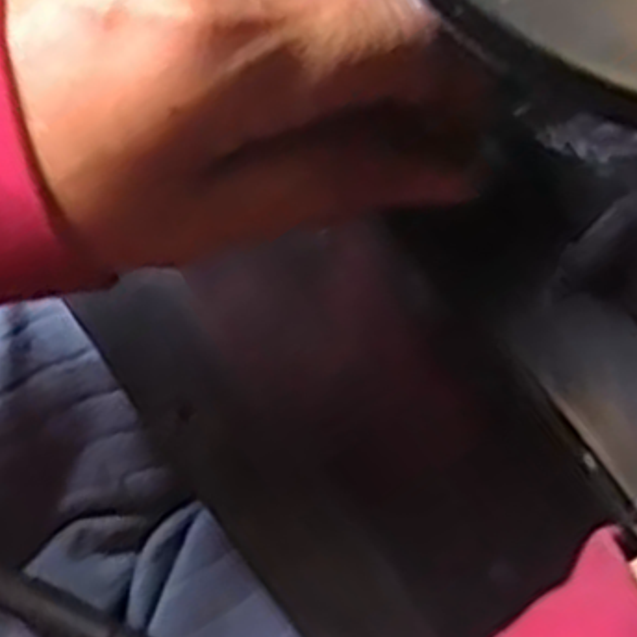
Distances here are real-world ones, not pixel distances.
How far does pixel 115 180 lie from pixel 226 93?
0.082ft

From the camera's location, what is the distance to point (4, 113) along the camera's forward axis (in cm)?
23.9

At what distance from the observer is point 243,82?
0.235 metres

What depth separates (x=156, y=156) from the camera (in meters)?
0.240

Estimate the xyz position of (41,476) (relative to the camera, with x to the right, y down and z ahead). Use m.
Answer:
(-0.079, 0.045, 0.394)

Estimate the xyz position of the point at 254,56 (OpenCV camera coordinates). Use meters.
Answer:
(-0.011, -0.044, 0.234)

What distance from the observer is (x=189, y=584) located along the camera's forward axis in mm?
386

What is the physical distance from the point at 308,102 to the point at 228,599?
17.9 cm

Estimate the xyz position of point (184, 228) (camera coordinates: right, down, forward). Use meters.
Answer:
(-0.026, -0.017, 0.264)

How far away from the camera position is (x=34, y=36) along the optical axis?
0.240 m

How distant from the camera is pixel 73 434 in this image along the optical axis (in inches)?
15.46

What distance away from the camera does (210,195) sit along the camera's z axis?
0.855 feet

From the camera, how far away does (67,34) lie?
236 millimetres

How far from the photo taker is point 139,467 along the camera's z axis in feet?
1.305
